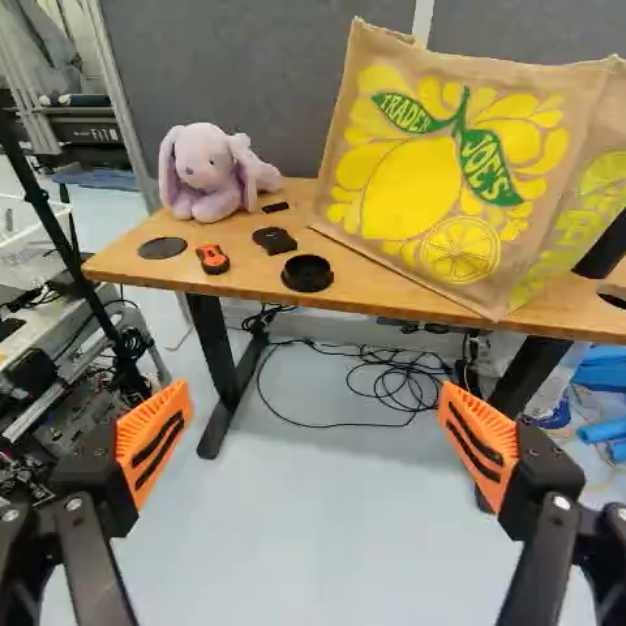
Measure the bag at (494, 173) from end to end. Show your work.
Actual span ≈ 44.4 cm
Endpoints: (329, 137), (625, 203)
Apparent span = √((625 - 329)² + (203 - 137)²) = 303 px
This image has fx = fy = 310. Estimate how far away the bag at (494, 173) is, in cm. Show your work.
Distance from the camera = focal length × actual span / apparent span = 310 × 44.4 / 303 = 45.4 cm
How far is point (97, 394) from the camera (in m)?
0.84
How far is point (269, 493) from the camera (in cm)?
91.0
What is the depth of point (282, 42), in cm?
83.4
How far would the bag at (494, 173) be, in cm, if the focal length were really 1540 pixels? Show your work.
Distance from the camera = focal length × actual span / apparent span = 1540 × 44.4 / 303 = 225.7 cm
